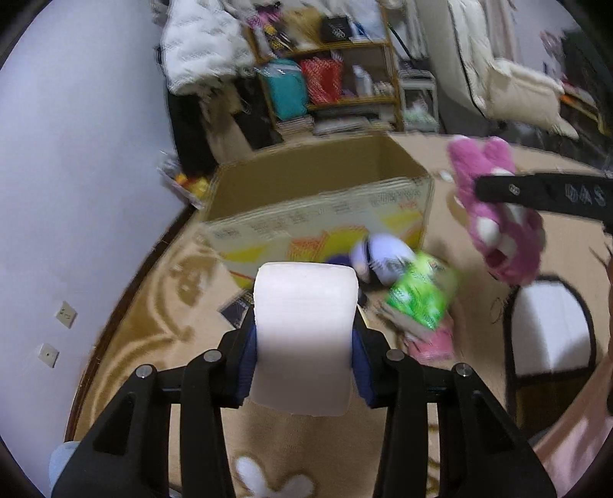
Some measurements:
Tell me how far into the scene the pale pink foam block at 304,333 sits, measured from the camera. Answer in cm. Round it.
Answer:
The camera is 10 centimetres from the pale pink foam block at 304,333.
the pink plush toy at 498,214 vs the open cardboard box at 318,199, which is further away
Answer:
The open cardboard box.
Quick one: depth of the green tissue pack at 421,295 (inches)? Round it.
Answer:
About 7 inches.
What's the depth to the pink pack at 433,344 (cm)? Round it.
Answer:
The camera is 18 centimetres from the pink pack at 433,344.
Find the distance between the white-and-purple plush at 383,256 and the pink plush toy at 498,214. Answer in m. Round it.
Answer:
Just about 0.12 metres.
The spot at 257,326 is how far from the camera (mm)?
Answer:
Maybe 100 millimetres.
